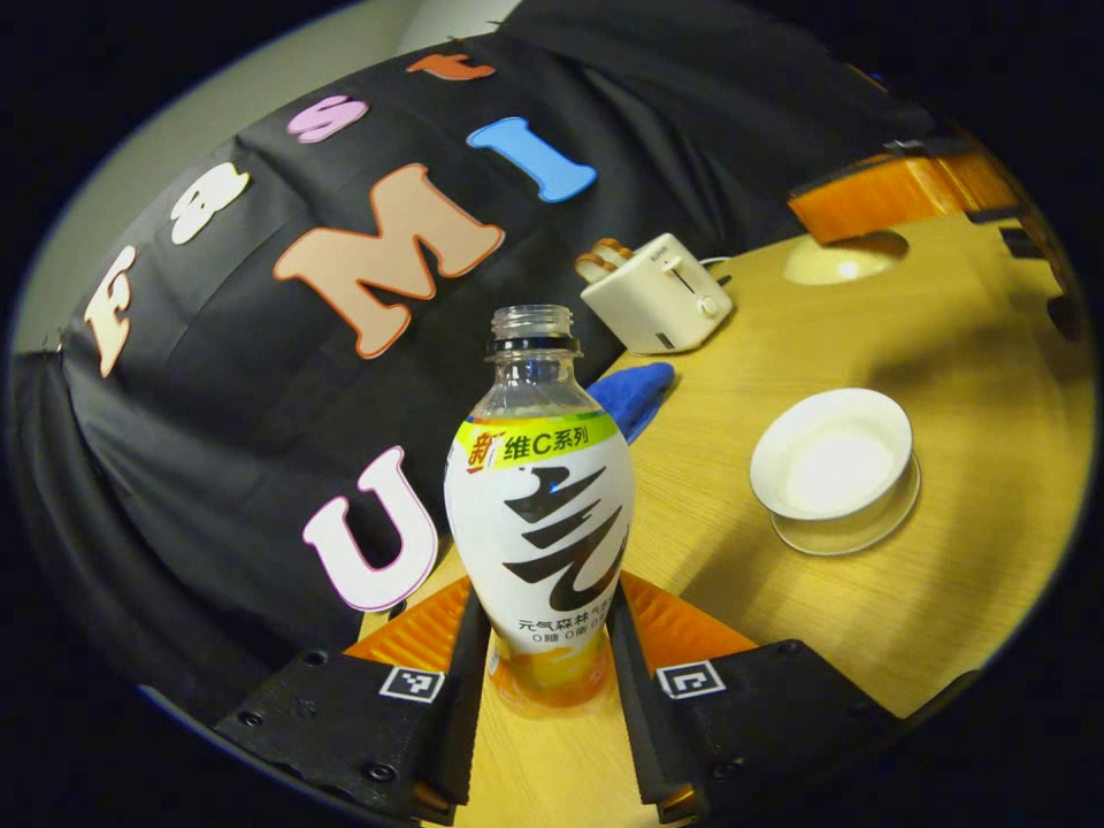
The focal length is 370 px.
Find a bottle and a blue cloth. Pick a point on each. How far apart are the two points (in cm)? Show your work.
Bottle: pixel (539, 473), depth ≈ 8.8 cm
Blue cloth: pixel (626, 389), depth ≈ 43.5 cm
Difference in the image plane ≈ 11.3 cm
Depth difference = 43.5 - 8.8 = 34.7 cm
Total distance = √(difference in the image plane² + depth difference²) = √(11.3² + 34.7²) = 36.5 cm
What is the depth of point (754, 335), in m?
0.383
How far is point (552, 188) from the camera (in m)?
0.655
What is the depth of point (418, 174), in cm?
58.3
